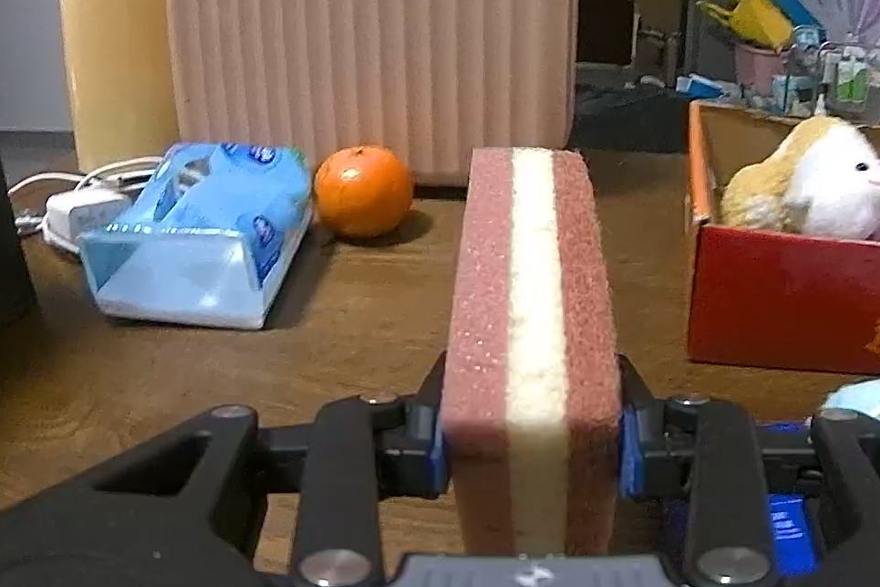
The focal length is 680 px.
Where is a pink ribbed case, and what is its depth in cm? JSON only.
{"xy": [367, 13], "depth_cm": 43.7}
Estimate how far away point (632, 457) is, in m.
0.101
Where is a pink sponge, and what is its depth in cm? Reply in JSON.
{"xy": [531, 322], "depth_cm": 12.8}
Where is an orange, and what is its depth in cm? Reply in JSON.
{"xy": [363, 191], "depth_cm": 40.6}
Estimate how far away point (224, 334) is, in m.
0.318
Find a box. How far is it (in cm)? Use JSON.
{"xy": [859, 312], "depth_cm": 27.9}
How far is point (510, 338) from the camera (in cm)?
12.4
